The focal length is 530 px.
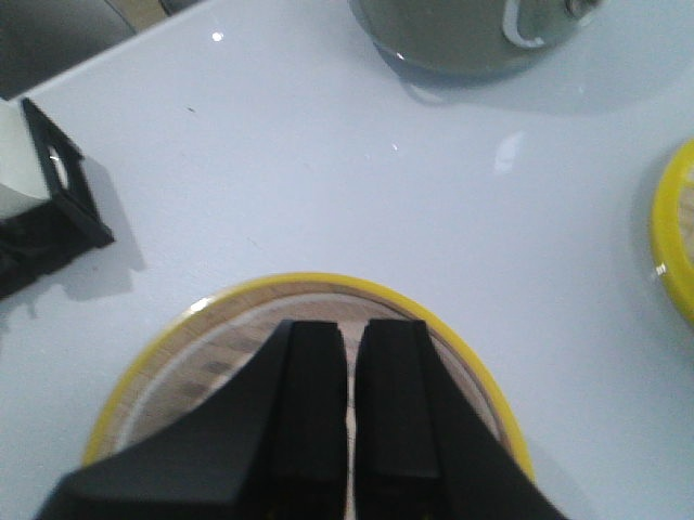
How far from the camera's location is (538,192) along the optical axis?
1.413 feet

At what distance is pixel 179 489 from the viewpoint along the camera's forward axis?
0.201ft

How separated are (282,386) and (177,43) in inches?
21.48

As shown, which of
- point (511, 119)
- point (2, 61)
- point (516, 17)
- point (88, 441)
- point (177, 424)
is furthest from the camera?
point (2, 61)

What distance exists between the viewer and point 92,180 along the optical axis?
493 millimetres

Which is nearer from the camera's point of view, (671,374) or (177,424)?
(177,424)

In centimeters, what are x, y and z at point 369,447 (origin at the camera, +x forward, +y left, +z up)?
(7.7, -0.3, -3.1)

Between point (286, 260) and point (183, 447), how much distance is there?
0.36 m

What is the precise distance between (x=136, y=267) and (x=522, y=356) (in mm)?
314

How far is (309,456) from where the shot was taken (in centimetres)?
7.6

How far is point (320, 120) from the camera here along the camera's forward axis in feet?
1.61

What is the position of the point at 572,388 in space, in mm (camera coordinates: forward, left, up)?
(361, -151, -103)

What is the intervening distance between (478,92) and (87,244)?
1.205ft

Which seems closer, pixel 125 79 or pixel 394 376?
pixel 394 376

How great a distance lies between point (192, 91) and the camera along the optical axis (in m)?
0.53

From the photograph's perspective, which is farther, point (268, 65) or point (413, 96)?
point (268, 65)

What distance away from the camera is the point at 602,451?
34.2cm

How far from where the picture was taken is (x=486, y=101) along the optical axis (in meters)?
0.48

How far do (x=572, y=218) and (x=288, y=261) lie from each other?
226 mm

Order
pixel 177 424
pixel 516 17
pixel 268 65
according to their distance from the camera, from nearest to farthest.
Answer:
1. pixel 177 424
2. pixel 516 17
3. pixel 268 65

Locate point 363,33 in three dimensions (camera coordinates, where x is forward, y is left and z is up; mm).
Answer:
(533, -16, 203)

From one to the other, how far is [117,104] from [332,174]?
0.24m

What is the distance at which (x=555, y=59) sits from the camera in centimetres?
48.7
